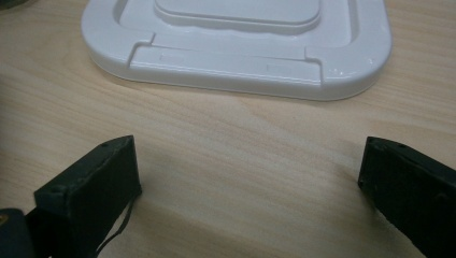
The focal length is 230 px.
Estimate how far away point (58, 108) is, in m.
0.12
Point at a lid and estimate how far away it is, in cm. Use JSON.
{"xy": [242, 48], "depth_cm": 12.6}
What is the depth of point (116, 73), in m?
0.12
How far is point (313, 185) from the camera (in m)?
0.10
